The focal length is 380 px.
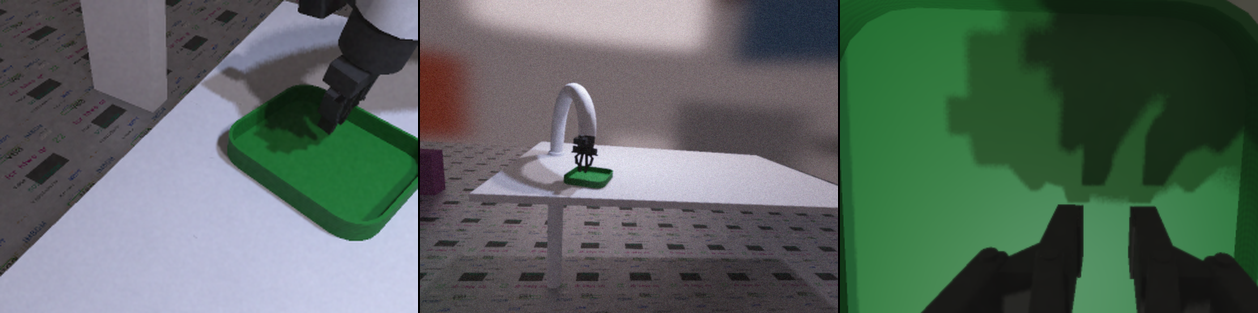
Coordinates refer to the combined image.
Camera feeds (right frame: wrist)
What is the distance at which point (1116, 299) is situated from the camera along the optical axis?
6.29 inches

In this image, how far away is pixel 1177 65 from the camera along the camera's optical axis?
0.14m

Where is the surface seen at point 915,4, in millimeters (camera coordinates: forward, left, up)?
(148, 48, 57)

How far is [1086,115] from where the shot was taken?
150mm

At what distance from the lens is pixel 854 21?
151 millimetres

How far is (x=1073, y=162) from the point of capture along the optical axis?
0.15 meters

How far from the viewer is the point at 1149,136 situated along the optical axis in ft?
0.48

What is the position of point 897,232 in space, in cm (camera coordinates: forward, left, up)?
(16.9, 6.1, -3.2)

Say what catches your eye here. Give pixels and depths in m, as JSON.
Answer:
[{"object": "tray", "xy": [987, 156], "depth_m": 0.158}]

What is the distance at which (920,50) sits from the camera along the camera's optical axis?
15.6 centimetres

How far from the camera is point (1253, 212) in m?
0.13
